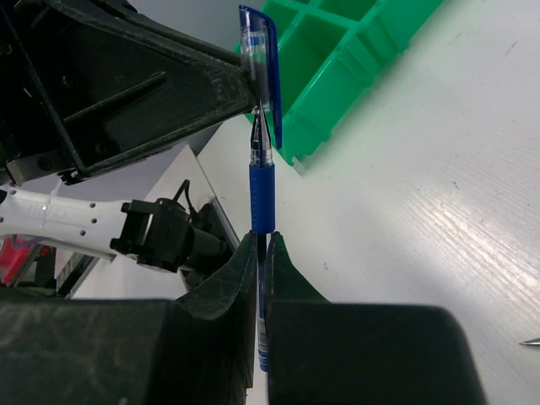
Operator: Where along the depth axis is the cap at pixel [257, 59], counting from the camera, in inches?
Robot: 4.6 in
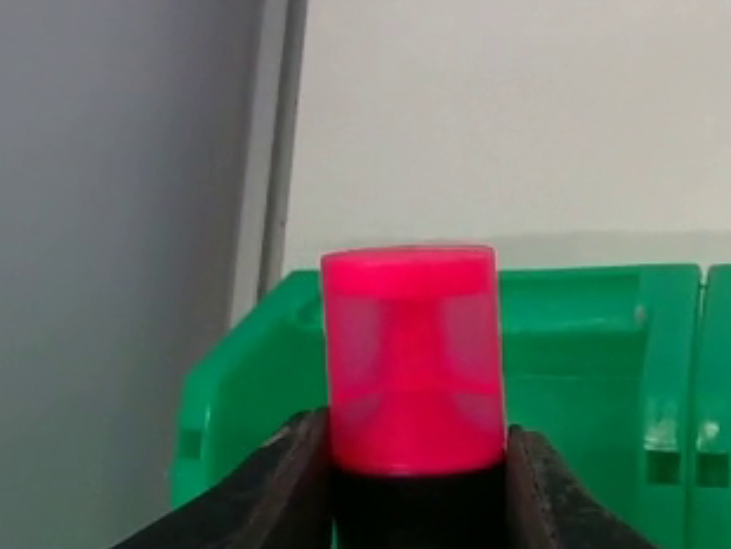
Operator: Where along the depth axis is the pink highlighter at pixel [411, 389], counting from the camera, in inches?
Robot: 5.3 in
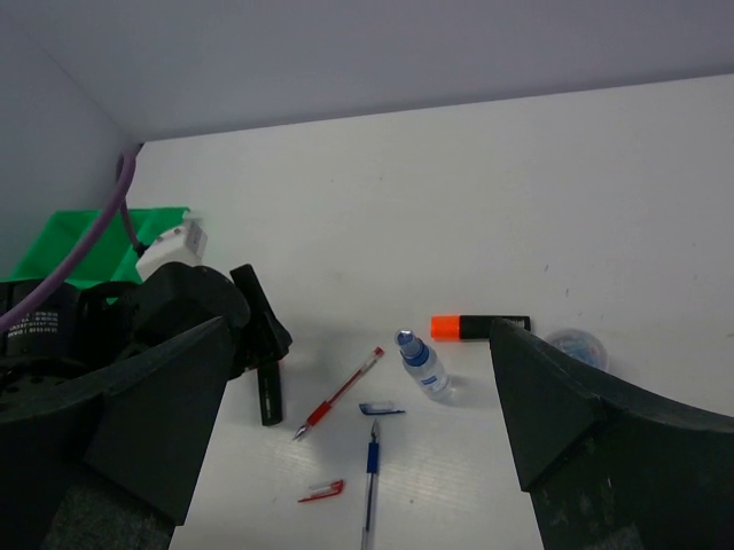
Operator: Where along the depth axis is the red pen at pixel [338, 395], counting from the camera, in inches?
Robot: 19.8 in
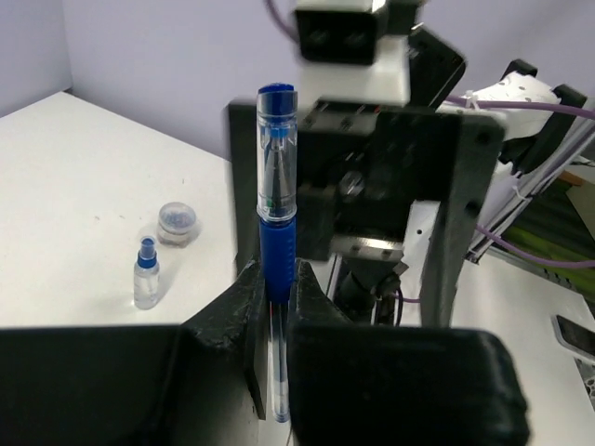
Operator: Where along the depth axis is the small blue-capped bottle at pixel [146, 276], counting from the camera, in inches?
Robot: 18.2 in
